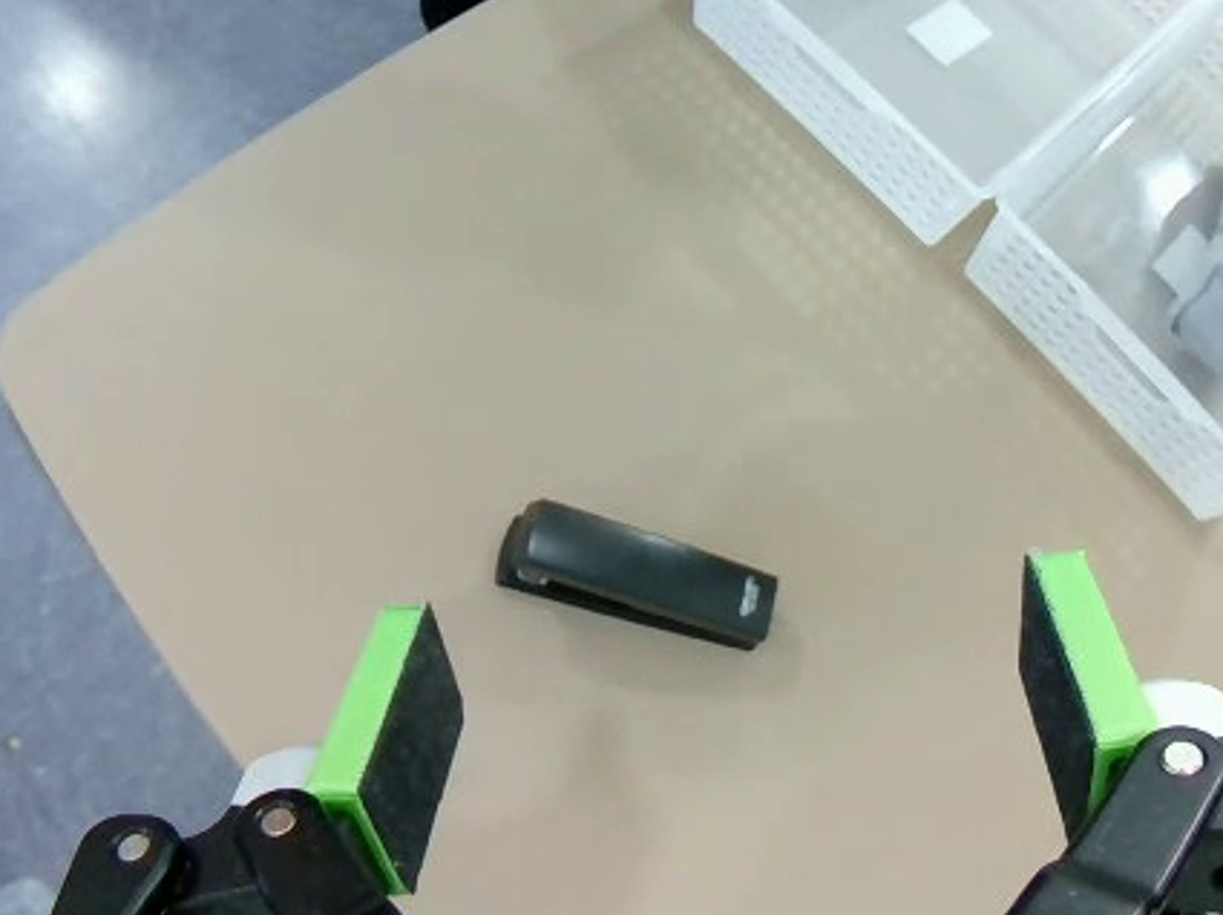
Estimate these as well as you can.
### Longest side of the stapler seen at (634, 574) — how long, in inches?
Approximately 4.6 inches.

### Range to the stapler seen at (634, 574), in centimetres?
Approximately 41.2 centimetres.

